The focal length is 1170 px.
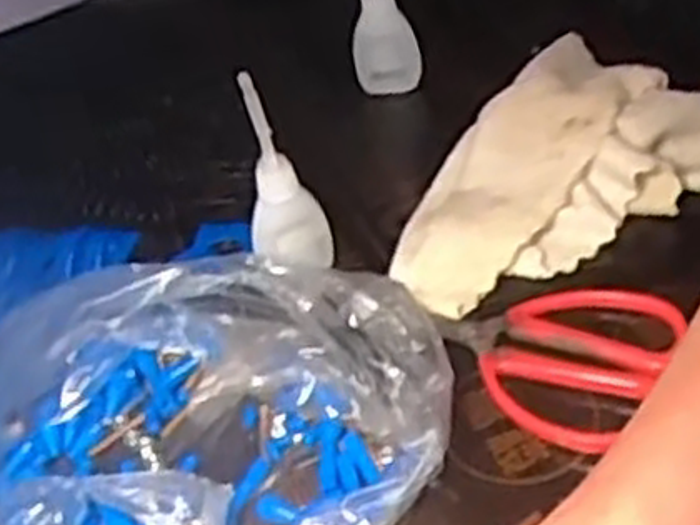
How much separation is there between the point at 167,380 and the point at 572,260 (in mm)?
186

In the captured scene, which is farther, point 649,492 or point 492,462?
point 492,462

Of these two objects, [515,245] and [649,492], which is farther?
[515,245]

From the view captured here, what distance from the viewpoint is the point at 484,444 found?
0.456 metres

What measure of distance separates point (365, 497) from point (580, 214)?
0.596 ft

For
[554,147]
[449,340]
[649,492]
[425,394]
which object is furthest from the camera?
[554,147]

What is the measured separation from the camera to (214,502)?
0.433m

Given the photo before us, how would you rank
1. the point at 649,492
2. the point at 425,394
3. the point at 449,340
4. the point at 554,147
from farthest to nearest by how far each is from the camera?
the point at 554,147 → the point at 449,340 → the point at 425,394 → the point at 649,492

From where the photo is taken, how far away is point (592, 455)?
0.442 meters

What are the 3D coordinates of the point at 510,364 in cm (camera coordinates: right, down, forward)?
(6.6, 4.2, 47.6)

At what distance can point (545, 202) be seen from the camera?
1.724 feet

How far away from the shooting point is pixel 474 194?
1.764ft

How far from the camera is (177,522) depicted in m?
0.432

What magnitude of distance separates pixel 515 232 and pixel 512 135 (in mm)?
60

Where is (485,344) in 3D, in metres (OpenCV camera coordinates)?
(0.057, 0.034, 0.490)

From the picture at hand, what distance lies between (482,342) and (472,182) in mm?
91

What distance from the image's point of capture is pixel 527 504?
1.428 ft

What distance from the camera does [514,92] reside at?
1.859 feet

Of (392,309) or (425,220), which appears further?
(425,220)

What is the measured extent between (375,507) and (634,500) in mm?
106

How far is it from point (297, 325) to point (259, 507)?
0.080 m

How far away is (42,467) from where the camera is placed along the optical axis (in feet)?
1.588

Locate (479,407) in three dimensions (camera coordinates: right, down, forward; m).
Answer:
(0.052, 0.059, 0.472)
